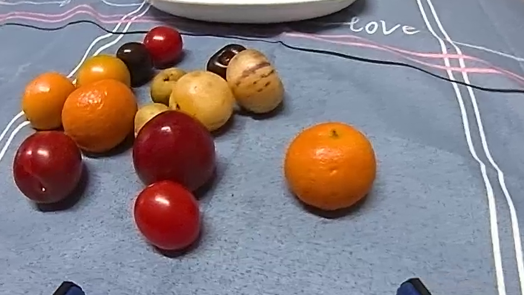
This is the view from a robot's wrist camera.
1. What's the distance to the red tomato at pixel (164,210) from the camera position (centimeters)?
I'd say 15.2 centimeters.
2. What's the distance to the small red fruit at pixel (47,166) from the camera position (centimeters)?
I'd say 16.6 centimeters.
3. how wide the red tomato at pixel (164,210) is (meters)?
Around 0.029 meters, I'd say.
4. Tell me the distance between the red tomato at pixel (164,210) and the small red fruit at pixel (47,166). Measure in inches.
Approximately 2.7 inches.
